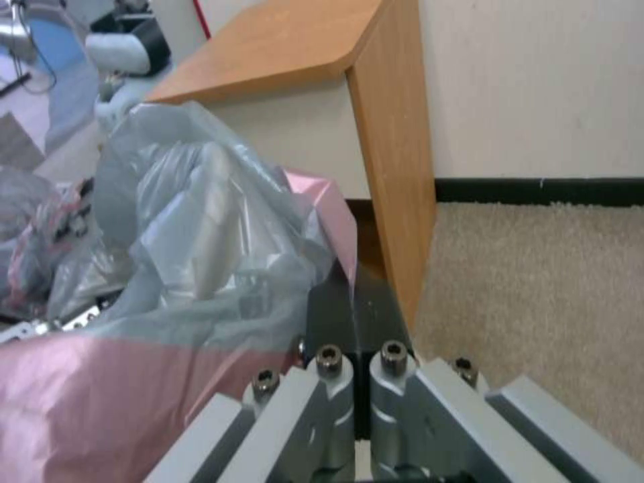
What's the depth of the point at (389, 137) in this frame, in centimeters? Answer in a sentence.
The camera is separated from the point at (389, 137) by 48.5 centimeters.
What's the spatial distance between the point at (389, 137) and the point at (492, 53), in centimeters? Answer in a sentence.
The Euclidean distance from the point at (389, 137) to the point at (492, 53) measures 29.4 centimeters.
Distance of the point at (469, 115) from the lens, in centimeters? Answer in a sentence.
The point at (469, 115) is at a depth of 68.9 centimeters.
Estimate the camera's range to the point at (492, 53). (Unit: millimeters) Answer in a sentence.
Measured from the camera, the point at (492, 53) is 609 millimeters away.
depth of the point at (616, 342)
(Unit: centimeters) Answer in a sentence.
From the viewpoint of this photo, the point at (616, 342) is 53.7 centimeters away.
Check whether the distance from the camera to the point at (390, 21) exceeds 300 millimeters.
Yes
